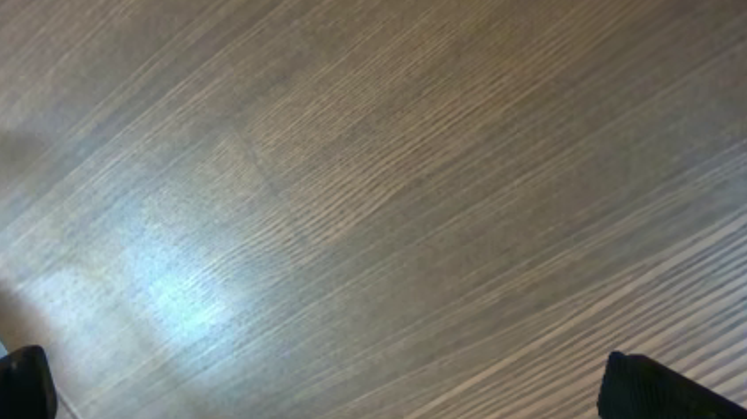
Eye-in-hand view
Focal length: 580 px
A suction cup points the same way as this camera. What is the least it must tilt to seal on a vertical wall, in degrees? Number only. 76
